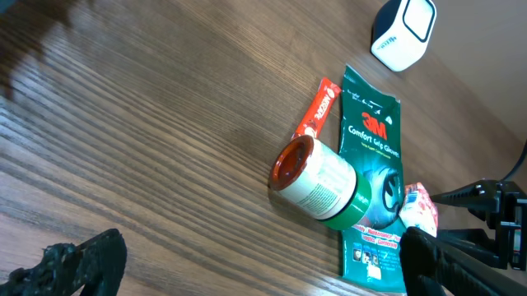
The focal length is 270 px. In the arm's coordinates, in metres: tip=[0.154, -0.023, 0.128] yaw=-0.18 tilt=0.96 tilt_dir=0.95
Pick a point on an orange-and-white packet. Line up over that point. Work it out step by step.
Orange-and-white packet: pixel (311, 123)
Spot straight below the gripper: (167, 247)
Gap right in the picture: about 0.150 m
Gap up in the picture: about 0.146 m
Picture right, in the arm's axes = (cos(yaw), sin(yaw)) = (cos(-0.18), sin(-0.18)) = (0.984, -0.179)
Picture up, in the arm's axes = (-sin(yaw), cos(yaw)) = (0.179, 0.984)
Move = gap right * picture right + gap up * picture up = 0.150 * (0.984, -0.179) + 0.146 * (0.179, 0.984) = (0.174, 0.117) m
Goal = tip + move = (0.154, -0.023) + (0.174, 0.117) = (0.328, 0.094) m
Distance to move = sqrt(0.174^2 + 0.117^2) = 0.210 m
Already lined up (within 0.02 m)? 0.210 >= 0.02, so no
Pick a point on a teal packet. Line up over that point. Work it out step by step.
Teal packet: pixel (370, 126)
Spot straight below the gripper: (167, 247)
Gap right in the picture: about 0.261 m
Gap up in the picture: about 0.171 m
Picture right, in the arm's axes = (cos(yaw), sin(yaw)) = (cos(-0.18), sin(-0.18)) = (0.984, -0.179)
Picture up, in the arm's axes = (-sin(yaw), cos(yaw)) = (0.179, 0.984)
Move = gap right * picture right + gap up * picture up = 0.261 * (0.984, -0.179) + 0.171 * (0.179, 0.984) = (0.287, 0.122) m
Goal = tip + move = (0.154, -0.023) + (0.287, 0.122) = (0.441, 0.099) m
Distance to move = sqrt(0.287^2 + 0.122^2) = 0.312 m
Already lined up (within 0.02 m)? 0.312 >= 0.02, so no
